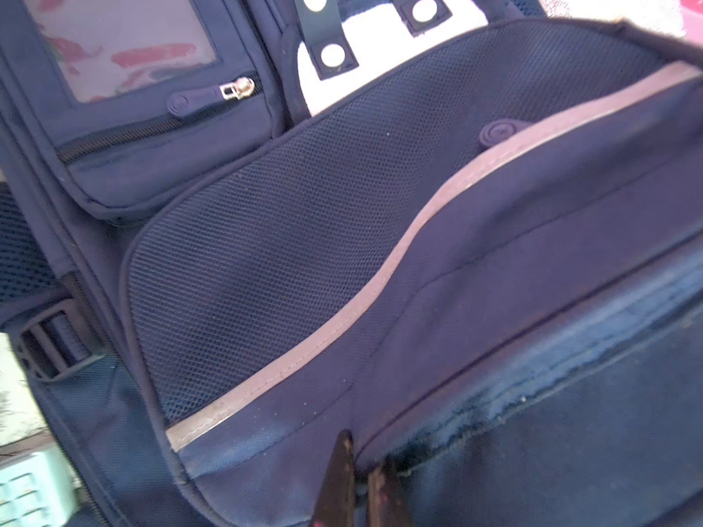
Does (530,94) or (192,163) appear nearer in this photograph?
(530,94)

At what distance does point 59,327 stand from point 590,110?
23.9 cm

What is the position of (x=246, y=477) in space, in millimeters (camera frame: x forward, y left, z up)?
(113, 40, -78)

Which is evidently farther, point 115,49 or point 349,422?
point 115,49

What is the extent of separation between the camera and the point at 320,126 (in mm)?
147

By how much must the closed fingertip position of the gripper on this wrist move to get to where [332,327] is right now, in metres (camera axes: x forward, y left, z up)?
(0.032, 0.010, 0.029)

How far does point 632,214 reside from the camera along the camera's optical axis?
0.063 metres

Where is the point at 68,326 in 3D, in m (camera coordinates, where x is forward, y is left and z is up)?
(0.158, 0.147, -0.031)

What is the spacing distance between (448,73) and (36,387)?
0.864 feet

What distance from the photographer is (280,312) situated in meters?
0.131

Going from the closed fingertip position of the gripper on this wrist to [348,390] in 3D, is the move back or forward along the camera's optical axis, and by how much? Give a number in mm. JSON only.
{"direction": "forward", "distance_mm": 21}

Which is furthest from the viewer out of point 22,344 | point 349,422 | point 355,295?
point 22,344

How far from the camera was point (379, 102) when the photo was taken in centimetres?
14.6

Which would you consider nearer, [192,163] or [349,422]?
[349,422]

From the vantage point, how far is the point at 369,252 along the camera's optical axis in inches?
5.31

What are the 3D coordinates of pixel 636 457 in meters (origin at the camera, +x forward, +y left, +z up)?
(0.067, -0.070, -0.044)

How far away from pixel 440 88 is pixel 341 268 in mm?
92

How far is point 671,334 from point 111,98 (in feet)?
0.780

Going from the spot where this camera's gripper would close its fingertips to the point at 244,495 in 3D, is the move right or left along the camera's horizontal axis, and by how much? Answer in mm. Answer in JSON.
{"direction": "left", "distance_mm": 43}

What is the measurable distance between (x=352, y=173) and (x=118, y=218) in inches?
4.88

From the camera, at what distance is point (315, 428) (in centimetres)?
11.2

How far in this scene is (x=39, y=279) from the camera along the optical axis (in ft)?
0.518

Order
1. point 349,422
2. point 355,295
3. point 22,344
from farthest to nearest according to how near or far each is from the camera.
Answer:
1. point 22,344
2. point 355,295
3. point 349,422

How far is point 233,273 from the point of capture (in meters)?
0.133

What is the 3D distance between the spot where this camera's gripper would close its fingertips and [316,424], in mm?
26

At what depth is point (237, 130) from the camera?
0.557 feet

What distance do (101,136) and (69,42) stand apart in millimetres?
48
